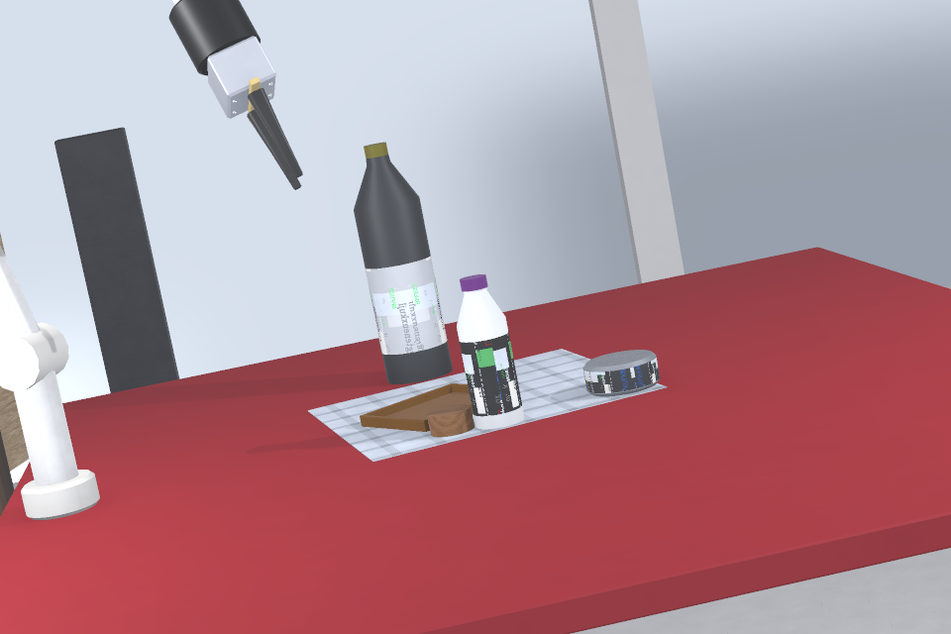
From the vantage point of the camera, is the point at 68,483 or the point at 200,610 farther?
the point at 68,483

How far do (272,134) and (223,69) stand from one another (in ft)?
0.272

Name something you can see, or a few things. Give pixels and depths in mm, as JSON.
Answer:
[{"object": "cylinder", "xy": [451, 420], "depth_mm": 2023}]

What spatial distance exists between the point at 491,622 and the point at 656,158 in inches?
165.61

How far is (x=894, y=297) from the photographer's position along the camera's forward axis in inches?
91.90

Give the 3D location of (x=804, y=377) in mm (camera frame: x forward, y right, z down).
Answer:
(1985, 358, 66)

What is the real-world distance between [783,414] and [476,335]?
1.173 ft

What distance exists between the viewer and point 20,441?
6.957 metres

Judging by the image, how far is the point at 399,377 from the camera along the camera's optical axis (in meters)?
2.382

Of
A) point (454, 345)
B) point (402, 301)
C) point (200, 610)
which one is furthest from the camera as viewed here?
point (454, 345)

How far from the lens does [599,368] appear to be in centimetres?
207.0

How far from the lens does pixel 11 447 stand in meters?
6.878

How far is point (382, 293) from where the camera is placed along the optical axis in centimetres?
236.4

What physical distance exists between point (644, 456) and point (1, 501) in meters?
2.763

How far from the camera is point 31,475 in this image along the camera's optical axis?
7.395 feet

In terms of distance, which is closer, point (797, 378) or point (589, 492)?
point (589, 492)

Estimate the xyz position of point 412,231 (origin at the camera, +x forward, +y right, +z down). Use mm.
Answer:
(2354, -81, -111)

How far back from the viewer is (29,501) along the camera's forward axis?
199.8 cm
